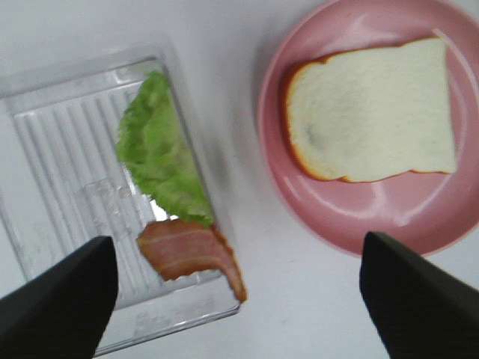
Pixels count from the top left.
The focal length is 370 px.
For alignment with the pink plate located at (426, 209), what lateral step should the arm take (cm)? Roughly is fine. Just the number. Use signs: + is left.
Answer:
-16
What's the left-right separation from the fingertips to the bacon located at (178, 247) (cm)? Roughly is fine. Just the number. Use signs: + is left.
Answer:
5
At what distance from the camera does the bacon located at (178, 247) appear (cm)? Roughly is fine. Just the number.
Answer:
30
